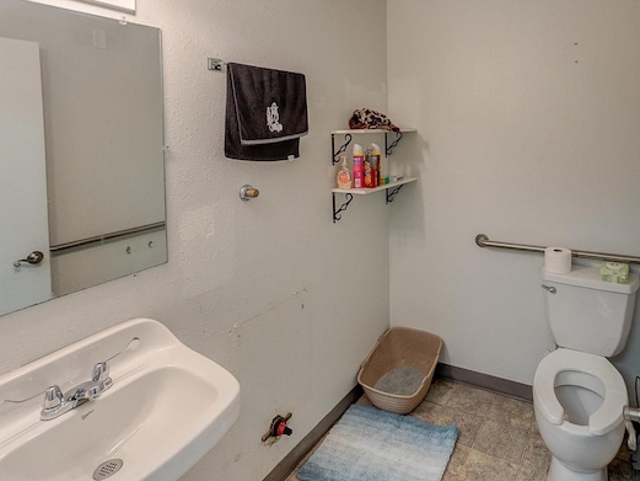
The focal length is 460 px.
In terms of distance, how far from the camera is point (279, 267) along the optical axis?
1917 mm

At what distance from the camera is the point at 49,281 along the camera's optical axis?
116 cm

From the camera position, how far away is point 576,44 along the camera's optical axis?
2167 mm

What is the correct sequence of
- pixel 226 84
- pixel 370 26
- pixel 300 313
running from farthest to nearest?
pixel 370 26 → pixel 300 313 → pixel 226 84

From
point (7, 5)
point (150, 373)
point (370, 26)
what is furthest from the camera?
point (370, 26)

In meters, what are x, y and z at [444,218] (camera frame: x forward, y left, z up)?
(2.65, -0.71, 0.13)

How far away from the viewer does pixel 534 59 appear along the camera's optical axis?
2.27 metres

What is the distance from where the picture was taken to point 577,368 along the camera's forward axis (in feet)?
6.65

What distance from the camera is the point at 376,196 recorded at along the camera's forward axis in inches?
103

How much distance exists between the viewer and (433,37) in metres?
2.50

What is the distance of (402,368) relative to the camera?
9.46 feet

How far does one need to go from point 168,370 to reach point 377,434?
52.9 inches

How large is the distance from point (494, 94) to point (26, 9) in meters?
2.07

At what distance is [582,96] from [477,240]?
2.81ft

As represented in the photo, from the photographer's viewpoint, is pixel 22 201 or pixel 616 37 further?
pixel 616 37

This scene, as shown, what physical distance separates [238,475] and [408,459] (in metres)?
0.80

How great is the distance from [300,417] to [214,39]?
1623 mm

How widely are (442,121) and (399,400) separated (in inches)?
59.3

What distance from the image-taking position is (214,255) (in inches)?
63.0

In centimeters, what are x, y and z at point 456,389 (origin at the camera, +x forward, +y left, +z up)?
(273, -80, -88)

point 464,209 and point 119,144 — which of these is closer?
point 119,144

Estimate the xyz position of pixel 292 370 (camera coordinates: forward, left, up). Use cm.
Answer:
(205, 12, -58)

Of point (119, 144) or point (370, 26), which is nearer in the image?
point (119, 144)
